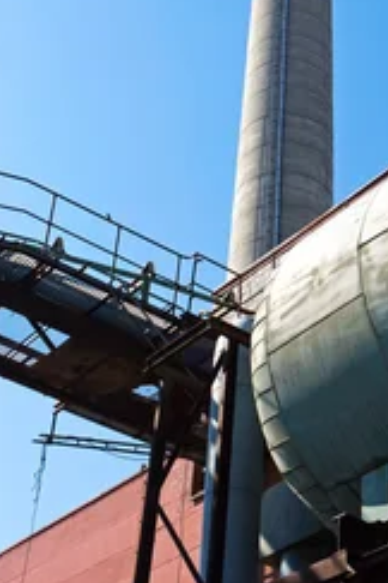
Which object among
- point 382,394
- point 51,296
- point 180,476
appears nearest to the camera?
point 382,394

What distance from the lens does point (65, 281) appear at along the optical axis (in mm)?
16522

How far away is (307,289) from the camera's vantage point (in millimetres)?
11364

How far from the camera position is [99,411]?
18.1 metres

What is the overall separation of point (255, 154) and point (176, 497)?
12.1 m

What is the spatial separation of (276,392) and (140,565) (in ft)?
8.28

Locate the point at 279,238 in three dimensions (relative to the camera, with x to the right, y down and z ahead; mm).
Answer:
(2075, -1286, 29772)

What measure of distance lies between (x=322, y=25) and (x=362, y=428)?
25746 millimetres

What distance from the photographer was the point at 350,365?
10.7 m

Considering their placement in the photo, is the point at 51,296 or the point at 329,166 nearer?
the point at 51,296

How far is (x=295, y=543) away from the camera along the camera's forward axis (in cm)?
1318

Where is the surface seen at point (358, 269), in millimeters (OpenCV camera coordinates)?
(1450, -189, 10759)

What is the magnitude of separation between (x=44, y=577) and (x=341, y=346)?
17.1 m

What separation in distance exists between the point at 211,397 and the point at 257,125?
18549mm

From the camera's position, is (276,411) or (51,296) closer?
(276,411)

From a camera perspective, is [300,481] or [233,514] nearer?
[300,481]

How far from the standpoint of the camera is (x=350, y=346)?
1066 centimetres

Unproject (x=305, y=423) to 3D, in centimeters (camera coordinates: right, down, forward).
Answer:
(102, 120, 1123)

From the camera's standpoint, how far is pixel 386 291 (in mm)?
10359

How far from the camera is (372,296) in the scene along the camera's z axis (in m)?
10.5

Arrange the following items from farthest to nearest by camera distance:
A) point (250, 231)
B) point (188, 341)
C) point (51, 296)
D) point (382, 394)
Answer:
1. point (250, 231)
2. point (51, 296)
3. point (188, 341)
4. point (382, 394)

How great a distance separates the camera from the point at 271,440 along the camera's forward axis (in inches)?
462

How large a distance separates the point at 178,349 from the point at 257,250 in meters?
16.1
